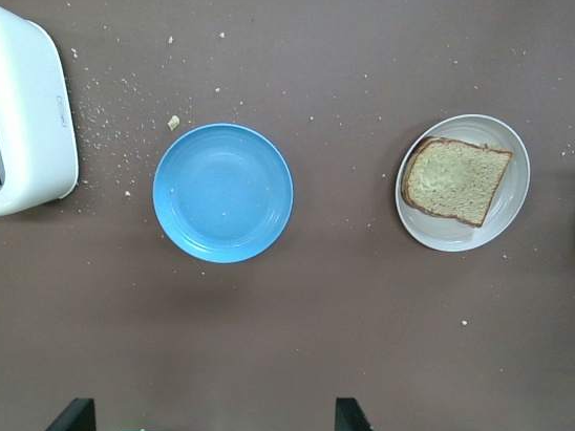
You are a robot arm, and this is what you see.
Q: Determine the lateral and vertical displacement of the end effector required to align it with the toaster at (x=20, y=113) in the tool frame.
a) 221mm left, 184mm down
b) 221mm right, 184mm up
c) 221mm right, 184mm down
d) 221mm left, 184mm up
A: d
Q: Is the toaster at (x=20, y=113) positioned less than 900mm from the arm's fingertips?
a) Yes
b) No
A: a
